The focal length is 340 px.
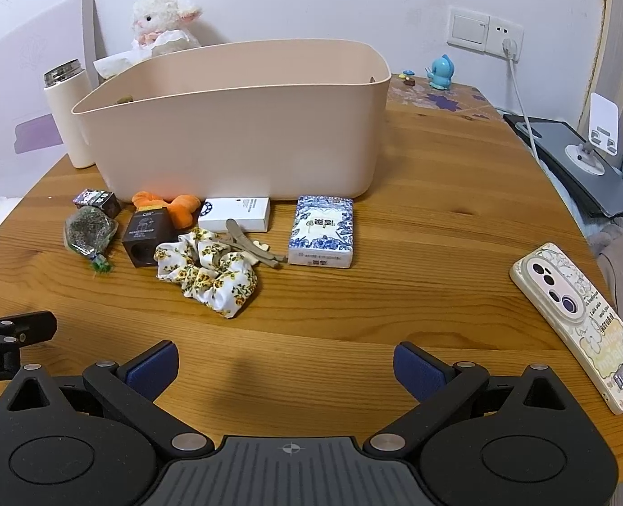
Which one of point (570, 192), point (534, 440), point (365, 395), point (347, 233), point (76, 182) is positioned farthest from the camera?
point (570, 192)

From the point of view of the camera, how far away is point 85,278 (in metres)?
0.246

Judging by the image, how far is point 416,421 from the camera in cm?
6.4

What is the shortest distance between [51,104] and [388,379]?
1.577 ft

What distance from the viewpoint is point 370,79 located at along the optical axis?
32.5cm

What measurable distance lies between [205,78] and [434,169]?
0.308m

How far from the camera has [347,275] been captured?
0.247m

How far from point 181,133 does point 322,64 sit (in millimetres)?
220

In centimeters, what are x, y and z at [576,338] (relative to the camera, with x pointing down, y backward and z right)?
(6.1, -18.7, 20.0)

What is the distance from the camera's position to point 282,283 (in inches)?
9.55

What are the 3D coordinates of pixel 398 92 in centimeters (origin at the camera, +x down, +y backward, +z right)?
(-28.3, -53.0, 15.6)

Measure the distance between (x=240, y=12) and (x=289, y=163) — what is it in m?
0.523

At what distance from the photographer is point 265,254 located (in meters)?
0.249

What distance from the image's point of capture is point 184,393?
0.599 ft

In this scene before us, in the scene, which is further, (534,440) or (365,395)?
(365,395)

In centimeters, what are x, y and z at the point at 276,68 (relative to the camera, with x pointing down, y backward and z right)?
(-23.2, -37.4, -4.0)

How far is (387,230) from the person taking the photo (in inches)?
11.08

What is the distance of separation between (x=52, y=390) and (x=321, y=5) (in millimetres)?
708

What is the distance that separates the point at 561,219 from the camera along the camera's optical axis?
29.9cm

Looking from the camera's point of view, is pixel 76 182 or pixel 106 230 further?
pixel 76 182

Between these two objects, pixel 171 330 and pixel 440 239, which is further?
pixel 440 239

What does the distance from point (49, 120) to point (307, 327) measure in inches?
34.33

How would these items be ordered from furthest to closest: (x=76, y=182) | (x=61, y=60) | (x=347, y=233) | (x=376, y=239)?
(x=61, y=60), (x=76, y=182), (x=376, y=239), (x=347, y=233)
